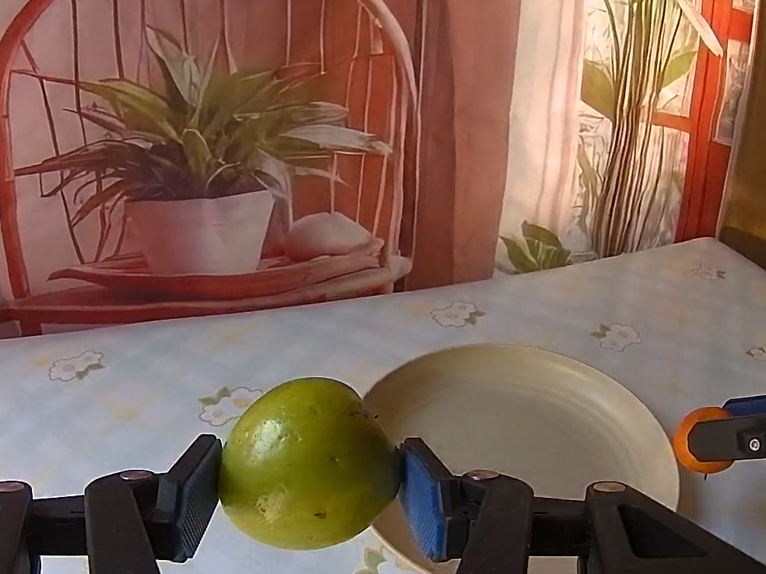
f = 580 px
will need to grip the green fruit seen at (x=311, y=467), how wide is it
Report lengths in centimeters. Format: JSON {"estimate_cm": 4.3}
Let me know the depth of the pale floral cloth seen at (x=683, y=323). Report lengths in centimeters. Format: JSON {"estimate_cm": 43.7}
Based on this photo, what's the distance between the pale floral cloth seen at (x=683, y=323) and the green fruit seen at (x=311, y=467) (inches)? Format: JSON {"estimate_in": 18.0}
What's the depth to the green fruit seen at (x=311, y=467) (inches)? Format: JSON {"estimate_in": 4.9}
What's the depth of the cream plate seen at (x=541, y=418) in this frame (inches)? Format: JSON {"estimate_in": 13.8}
